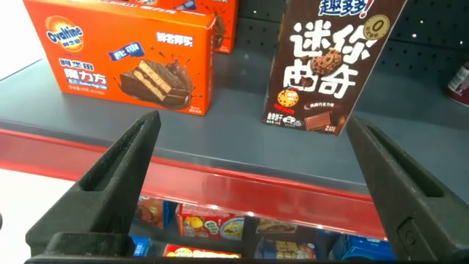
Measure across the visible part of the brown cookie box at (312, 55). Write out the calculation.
True size ~ 8.9 cm
Edge pixels: (277, 48), (370, 69)
Size in the image = sqrt((370 - 277)**2 + (69 - 48)**2) = 95 px
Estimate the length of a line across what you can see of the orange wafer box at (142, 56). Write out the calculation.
True size ~ 17.8 cm
Edge pixels: (41, 44), (211, 65)
Size in the image = sqrt((211 - 41)**2 + (65 - 44)**2) = 171 px
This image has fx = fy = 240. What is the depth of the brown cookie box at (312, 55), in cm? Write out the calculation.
Distance = focal length * true size / size in the image = 240 * 8.9 / 95 = 22.5 cm
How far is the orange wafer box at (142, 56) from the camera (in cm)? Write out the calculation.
Distance = focal length * true size / size in the image = 240 * 17.8 / 171 = 25.0 cm
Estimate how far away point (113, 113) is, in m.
0.262
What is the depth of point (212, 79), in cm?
26.7
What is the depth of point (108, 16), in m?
0.213
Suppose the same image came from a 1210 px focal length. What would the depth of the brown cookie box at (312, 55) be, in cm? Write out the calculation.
Distance = focal length * true size / size in the image = 1210 * 8.9 / 95 = 113.4 cm
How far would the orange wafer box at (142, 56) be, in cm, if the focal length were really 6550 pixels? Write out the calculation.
Distance = focal length * true size / size in the image = 6550 * 17.8 / 171 = 681.8 cm
